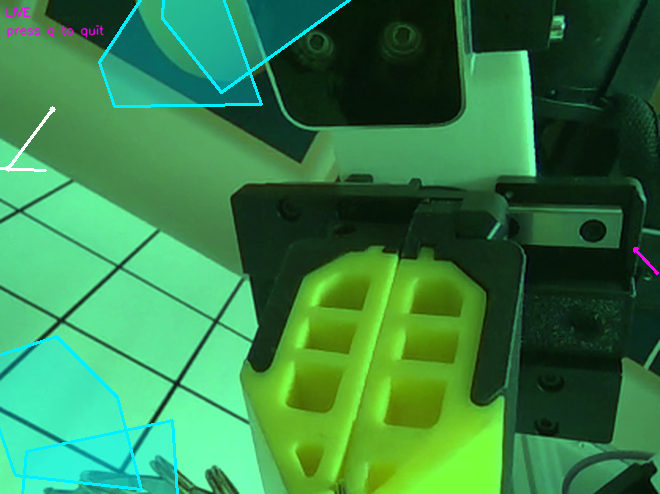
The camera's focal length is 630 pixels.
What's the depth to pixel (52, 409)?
Approximately 40.2 cm.
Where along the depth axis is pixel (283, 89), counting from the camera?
The depth is 14.2 cm.
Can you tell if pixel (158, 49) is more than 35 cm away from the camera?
yes
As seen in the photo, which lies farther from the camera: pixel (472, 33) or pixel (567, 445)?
Pixel (567, 445), it's more distant.
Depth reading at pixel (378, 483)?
Pixel (378, 483) sits about 10.1 cm away.
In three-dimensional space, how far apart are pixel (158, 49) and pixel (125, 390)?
Approximately 38.3 cm.
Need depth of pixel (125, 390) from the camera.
Looks like 44.8 cm.
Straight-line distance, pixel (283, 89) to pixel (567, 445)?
~69.9 cm
